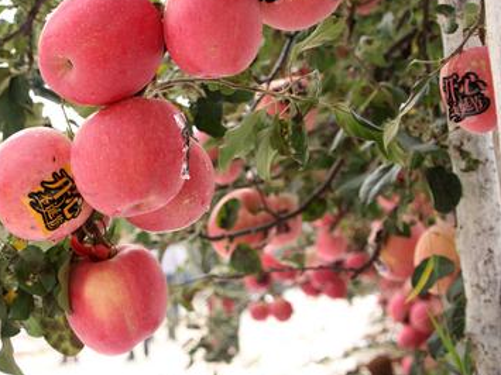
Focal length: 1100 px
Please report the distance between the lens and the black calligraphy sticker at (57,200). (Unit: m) 0.830m
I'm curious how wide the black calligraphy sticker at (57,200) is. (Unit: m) 0.041m
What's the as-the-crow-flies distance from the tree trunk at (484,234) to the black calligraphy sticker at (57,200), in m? 0.569m
